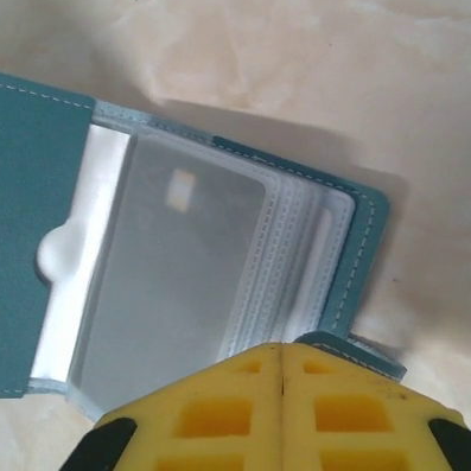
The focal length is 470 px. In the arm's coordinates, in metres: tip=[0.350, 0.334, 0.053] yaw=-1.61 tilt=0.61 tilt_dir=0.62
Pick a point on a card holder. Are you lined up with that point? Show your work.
Card holder: pixel (182, 246)
Going straight down, the gripper lands at: (329, 329)
Gap right in the picture ≈ -0.040 m
Gap up in the picture ≈ 0.021 m
Picture right, in the arm's axes = (cos(yaw), sin(yaw)) = (cos(-1.61), sin(-1.61)) = (-0.039, -0.999)
Picture up, in the arm's axes = (-sin(yaw), cos(yaw)) = (0.999, -0.039)
Move = gap right × picture right + gap up × picture up = -0.040 × (-0.039, -0.999) + 0.021 × (0.999, -0.039) = (0.023, 0.039) m
Goal = tip + move = (0.350, 0.334) + (0.023, 0.039) = (0.373, 0.373) m
Length of the move = √(0.023² + 0.039²) = 0.045 m
Lined up (within 0.02 m)? 0.045 ≥ 0.02, so no
